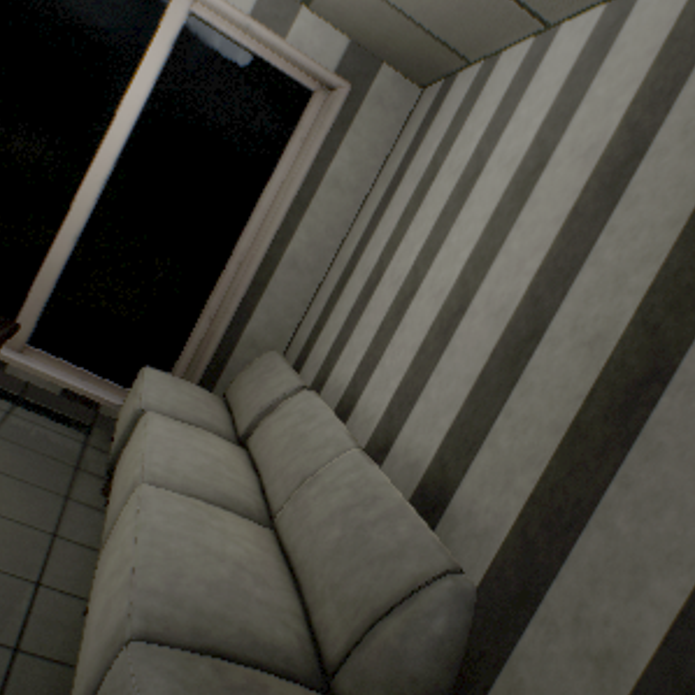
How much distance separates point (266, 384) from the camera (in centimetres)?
480

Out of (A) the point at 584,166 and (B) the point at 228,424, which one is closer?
(A) the point at 584,166

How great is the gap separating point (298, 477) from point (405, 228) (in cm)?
173

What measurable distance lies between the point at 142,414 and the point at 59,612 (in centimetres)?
144

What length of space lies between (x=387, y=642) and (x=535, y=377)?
0.94 metres

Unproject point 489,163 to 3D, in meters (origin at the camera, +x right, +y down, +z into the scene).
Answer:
(0.70, -0.87, 3.65)

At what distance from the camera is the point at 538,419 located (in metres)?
2.22

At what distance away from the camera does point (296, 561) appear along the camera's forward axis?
2799 millimetres

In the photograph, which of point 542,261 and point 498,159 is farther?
point 498,159

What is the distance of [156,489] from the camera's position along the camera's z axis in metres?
3.08

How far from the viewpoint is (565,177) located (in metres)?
2.83

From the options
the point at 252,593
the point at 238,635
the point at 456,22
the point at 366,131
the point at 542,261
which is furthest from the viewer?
the point at 366,131

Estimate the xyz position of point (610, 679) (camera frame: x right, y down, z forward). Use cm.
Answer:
(56, 71, 151)

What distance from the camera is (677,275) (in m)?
1.96

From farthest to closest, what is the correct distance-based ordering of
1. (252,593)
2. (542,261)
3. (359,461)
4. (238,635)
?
(359,461) → (542,261) → (252,593) → (238,635)

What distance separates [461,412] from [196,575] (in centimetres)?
108

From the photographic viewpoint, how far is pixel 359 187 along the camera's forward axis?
5660 mm

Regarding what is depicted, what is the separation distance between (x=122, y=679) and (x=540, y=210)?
2.17 m

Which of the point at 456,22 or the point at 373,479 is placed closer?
the point at 373,479

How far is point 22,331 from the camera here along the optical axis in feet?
17.8

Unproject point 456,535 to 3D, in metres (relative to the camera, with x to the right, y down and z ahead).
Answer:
(0.35, 0.61, 2.32)

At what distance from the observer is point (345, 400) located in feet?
12.9

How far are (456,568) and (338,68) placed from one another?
4.25 meters
